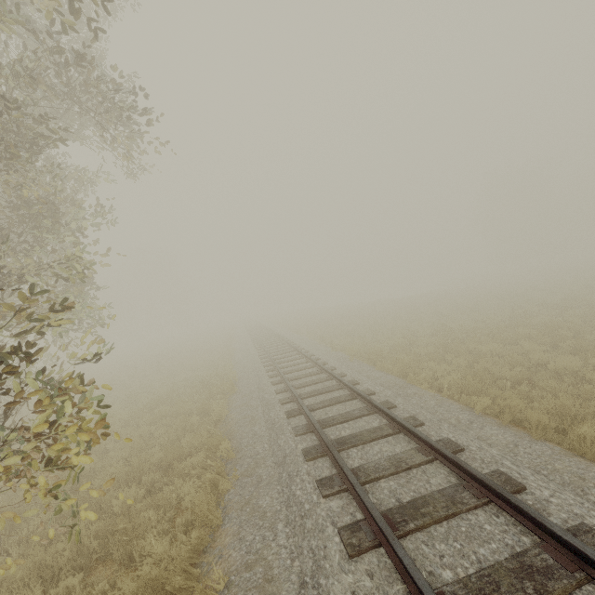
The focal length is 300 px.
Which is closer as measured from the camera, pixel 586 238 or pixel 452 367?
pixel 452 367

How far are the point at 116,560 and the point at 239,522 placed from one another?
207 cm

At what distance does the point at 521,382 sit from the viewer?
26.2 ft

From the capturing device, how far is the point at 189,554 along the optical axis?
4.44m

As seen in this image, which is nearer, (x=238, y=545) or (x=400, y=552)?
(x=400, y=552)

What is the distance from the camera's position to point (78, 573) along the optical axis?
4.73 metres

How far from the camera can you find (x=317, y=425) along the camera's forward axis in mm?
6422

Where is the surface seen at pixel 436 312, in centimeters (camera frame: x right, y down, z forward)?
(1018, 112, 2180)

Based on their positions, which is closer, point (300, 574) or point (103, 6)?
point (300, 574)

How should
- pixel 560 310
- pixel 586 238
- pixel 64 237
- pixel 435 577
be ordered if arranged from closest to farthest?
pixel 435 577, pixel 64 237, pixel 560 310, pixel 586 238

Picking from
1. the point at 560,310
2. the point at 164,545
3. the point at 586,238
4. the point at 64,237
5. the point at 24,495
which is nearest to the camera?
the point at 24,495

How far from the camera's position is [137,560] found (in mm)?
4602

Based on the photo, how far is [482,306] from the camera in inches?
835

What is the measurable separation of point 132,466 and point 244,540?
4165 mm

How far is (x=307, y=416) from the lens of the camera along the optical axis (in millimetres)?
7312

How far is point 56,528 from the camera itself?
352 cm

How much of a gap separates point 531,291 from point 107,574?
2793 cm

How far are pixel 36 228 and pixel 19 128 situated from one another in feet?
8.03

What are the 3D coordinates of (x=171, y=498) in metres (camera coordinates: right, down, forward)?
(-2.42, 3.87, 5.73)

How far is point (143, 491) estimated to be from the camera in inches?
236
